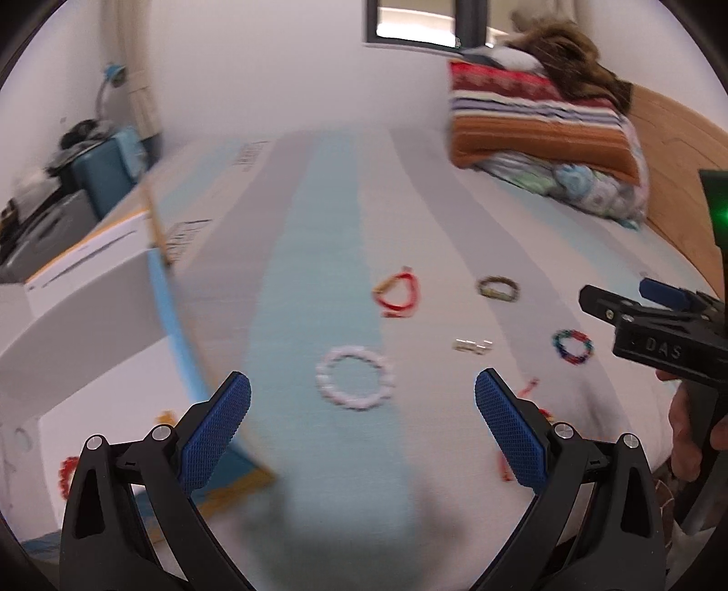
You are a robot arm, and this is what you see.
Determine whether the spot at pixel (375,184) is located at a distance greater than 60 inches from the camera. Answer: Nope.
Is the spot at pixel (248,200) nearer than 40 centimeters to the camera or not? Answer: Nope.
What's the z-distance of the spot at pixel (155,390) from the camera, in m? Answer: 0.237 meters.
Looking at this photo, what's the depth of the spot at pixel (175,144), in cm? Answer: 95.4 centimeters.
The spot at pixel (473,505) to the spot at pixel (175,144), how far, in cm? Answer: 154.0 centimeters.
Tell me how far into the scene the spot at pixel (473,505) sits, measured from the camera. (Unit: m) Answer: 0.176 meters.
